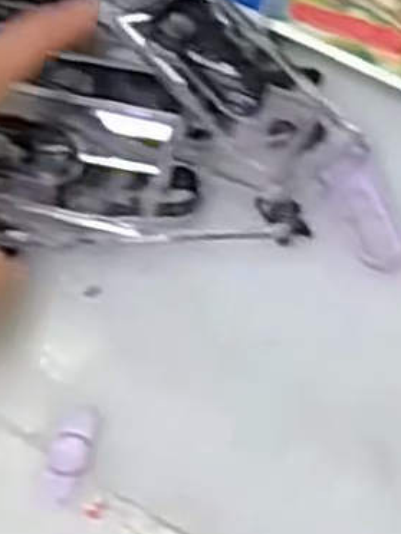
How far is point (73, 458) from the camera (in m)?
0.340
